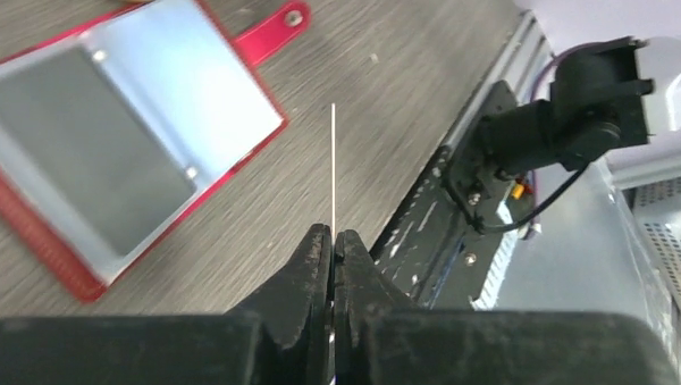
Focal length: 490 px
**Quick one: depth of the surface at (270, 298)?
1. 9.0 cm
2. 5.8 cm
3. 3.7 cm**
1

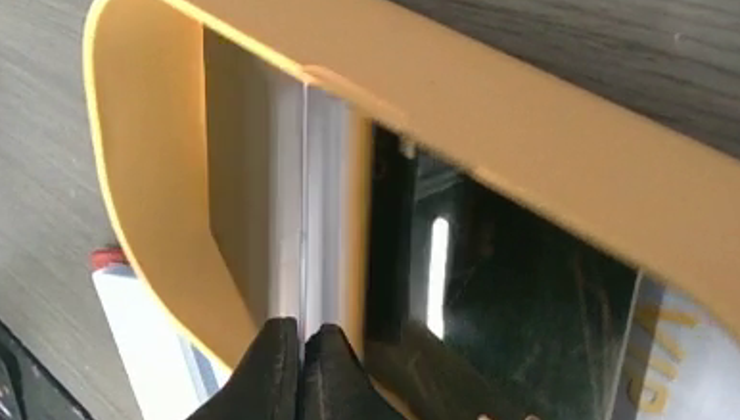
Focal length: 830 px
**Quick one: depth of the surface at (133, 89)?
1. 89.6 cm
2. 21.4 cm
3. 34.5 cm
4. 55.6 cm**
2

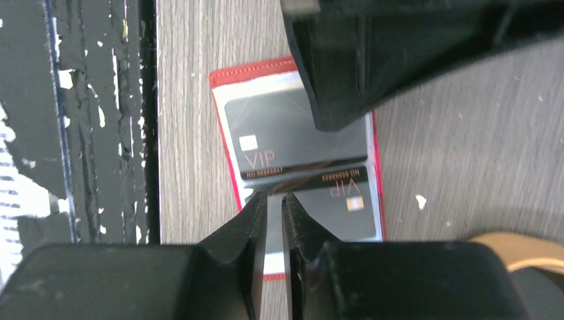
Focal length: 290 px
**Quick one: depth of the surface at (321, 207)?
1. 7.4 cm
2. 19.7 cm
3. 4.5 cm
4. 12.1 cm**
2

